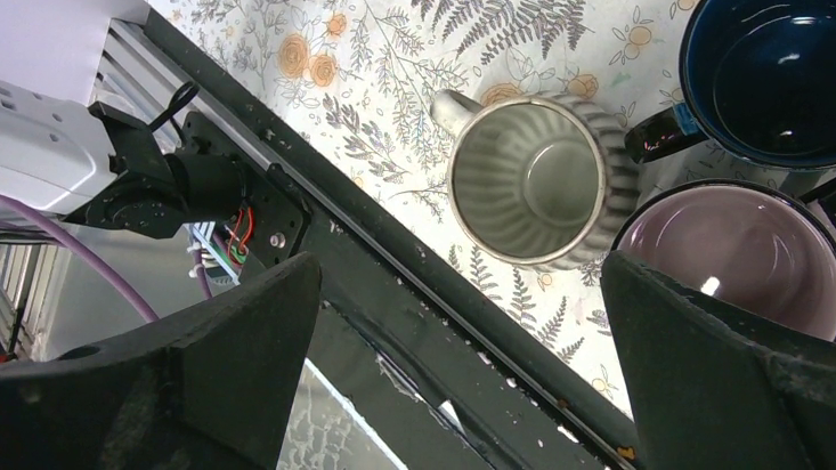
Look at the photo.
**Sweeping sideways from the photo's centre, which direction gets you to the ribbed grey-white mug before you hit the edge, right or left?**
right

**If you listed the objects in the order a Hebrew reader scans a line, which comes first, the navy cup or the ribbed grey-white mug?**
the navy cup

**Which side of centre would the navy cup appear on in a copy of this photo wrongly mirrored left-to-right once, right or left?**
left

**Reading the photo row by row from the bottom, which of the ribbed grey-white mug or the navy cup would you reach first?**
the ribbed grey-white mug

